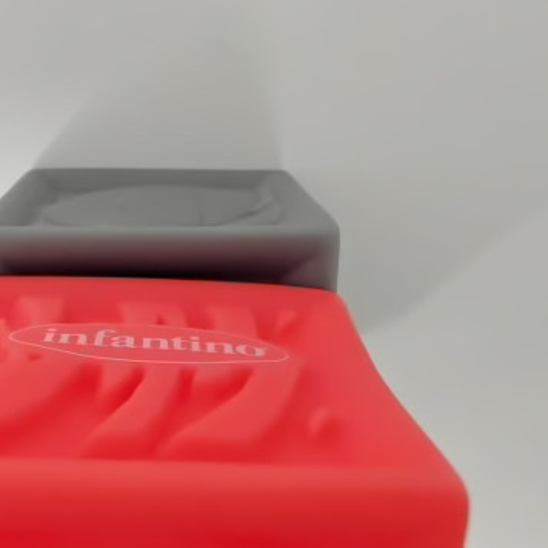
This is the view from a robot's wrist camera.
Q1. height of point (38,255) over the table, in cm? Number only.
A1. 5.2

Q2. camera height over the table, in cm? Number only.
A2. 16.2

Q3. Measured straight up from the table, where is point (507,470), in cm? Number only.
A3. 0.0

